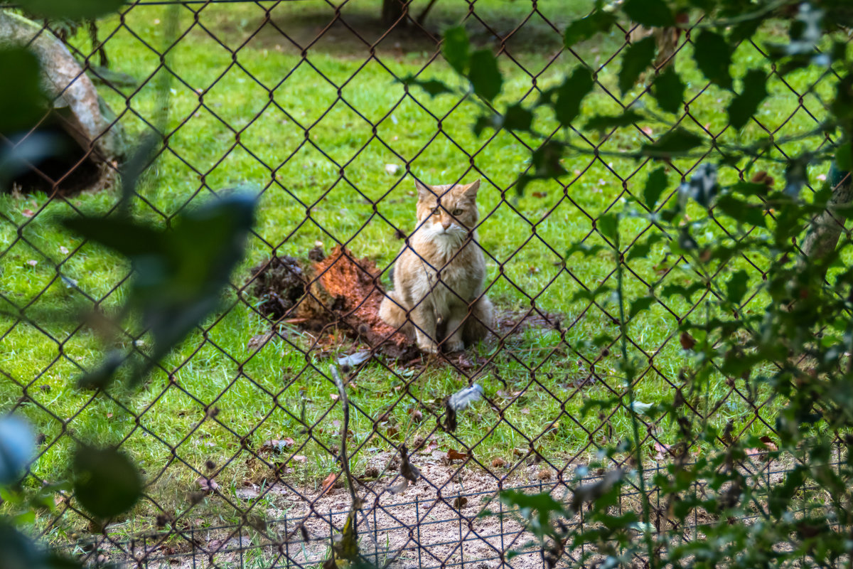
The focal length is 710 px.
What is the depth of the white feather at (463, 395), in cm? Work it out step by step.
Edge pixels: (449, 406), (482, 388)
True size ≈ 12.1 cm
Size in pixels = √((482 − 449)² + (406 − 388)²) = 38 px
Depth = focal length × true size ÷ size in pixels = 710 × 12.1 ÷ 38 = 226.1 cm
